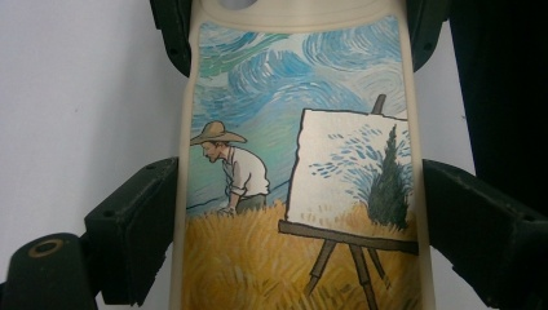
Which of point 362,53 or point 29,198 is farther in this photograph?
point 29,198

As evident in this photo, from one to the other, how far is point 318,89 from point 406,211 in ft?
0.143

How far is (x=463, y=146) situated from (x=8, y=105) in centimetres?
30.2

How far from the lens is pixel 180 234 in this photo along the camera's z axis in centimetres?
7.8

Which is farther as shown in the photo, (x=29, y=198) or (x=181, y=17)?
(x=29, y=198)

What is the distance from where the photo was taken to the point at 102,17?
202 millimetres

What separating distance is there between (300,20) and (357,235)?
0.069m

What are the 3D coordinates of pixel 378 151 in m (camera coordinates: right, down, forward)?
(0.030, -0.001, 0.082)

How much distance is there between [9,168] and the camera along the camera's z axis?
0.582 feet

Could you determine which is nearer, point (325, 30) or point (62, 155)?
point (325, 30)

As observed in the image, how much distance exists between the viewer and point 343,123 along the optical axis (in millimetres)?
83

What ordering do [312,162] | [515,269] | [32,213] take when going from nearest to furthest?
1. [515,269]
2. [312,162]
3. [32,213]

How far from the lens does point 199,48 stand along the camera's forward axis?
91mm

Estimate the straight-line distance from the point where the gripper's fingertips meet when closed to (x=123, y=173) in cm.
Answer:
12.3

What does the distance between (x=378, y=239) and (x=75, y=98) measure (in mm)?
206

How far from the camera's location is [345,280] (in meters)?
0.075

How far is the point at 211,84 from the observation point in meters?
0.087

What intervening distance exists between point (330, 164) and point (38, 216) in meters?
0.188

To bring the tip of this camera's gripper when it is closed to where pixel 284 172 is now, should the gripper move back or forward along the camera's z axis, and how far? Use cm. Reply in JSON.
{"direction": "back", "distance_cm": 3.4}

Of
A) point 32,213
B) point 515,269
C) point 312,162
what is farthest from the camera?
point 32,213

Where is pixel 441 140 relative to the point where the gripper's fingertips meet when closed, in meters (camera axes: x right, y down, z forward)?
(0.099, -0.017, 0.068)

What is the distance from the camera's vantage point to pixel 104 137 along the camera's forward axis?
0.183m

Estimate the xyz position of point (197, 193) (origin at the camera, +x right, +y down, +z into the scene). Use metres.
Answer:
(-0.022, 0.011, 0.079)

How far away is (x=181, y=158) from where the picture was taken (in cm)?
8.3

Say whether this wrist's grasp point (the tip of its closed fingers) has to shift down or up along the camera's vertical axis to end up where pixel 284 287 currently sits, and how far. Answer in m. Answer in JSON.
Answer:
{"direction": "down", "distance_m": 0.028}

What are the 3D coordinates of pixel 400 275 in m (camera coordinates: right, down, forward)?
(0.034, 0.033, 0.076)

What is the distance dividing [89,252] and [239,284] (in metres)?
0.036
